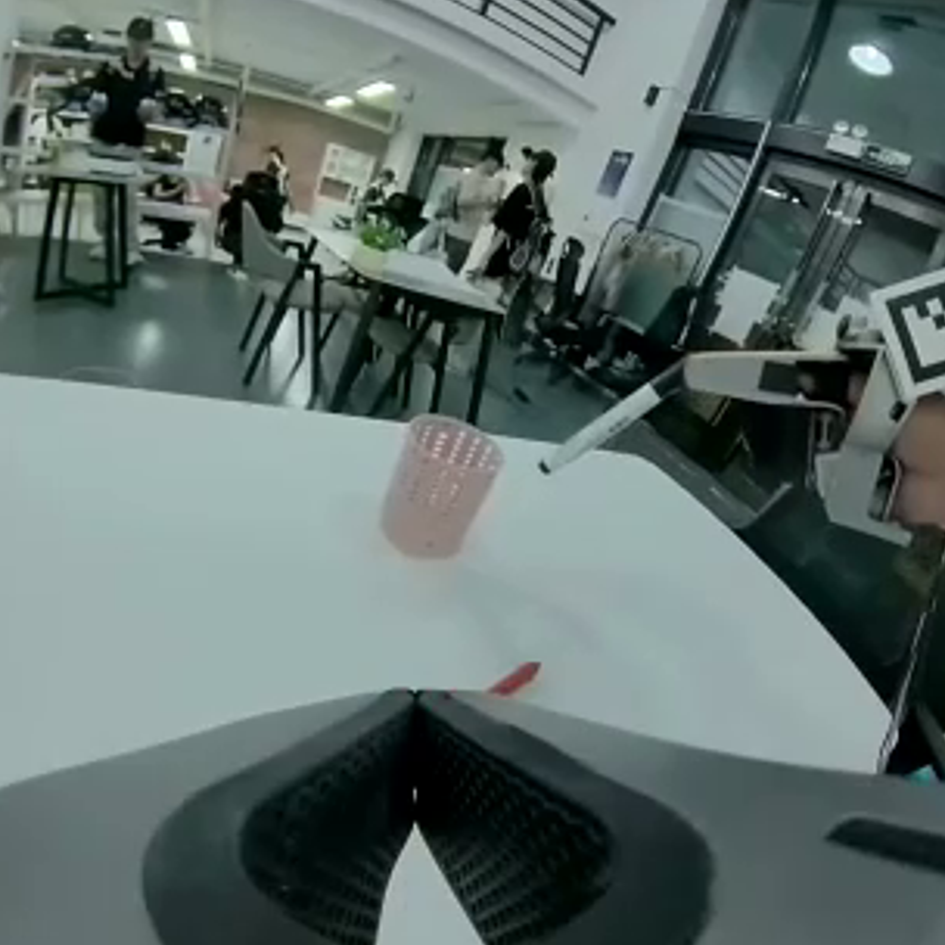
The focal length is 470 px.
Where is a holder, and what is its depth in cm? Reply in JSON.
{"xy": [439, 483], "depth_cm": 38.0}
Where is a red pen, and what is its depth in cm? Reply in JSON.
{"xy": [514, 679], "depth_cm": 31.5}
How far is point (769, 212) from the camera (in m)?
2.865
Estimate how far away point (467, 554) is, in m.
0.439
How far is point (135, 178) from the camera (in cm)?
217.5
